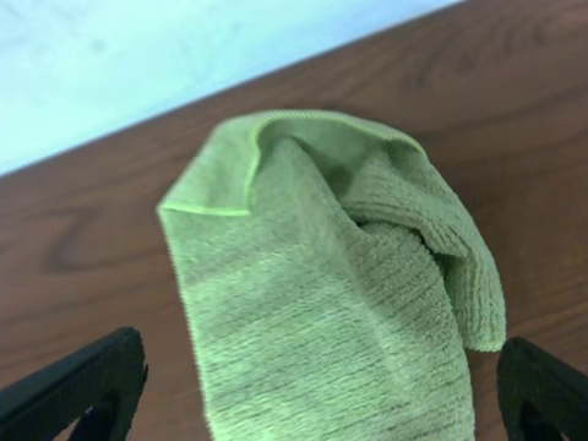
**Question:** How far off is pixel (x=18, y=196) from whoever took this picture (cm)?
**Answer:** 32.9cm.

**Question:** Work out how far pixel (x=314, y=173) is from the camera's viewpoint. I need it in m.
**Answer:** It's roughly 0.230m from the lens.

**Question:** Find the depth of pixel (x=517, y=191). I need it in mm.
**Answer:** Maybe 227mm.

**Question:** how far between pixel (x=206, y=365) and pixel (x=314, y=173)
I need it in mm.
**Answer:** Approximately 126mm.

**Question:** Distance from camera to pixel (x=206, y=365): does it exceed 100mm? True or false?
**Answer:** True

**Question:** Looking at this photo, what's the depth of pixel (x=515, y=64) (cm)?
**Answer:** Somewhere near 26.1cm.

